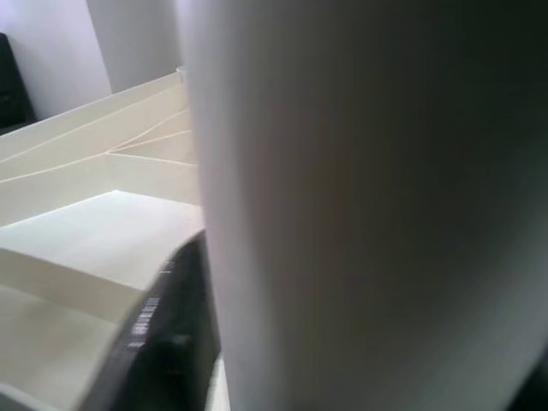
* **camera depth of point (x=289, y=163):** 4.6 centimetres
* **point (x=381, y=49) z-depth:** 3.7 centimetres
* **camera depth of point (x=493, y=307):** 6.1 centimetres
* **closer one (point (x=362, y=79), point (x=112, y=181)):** point (x=362, y=79)
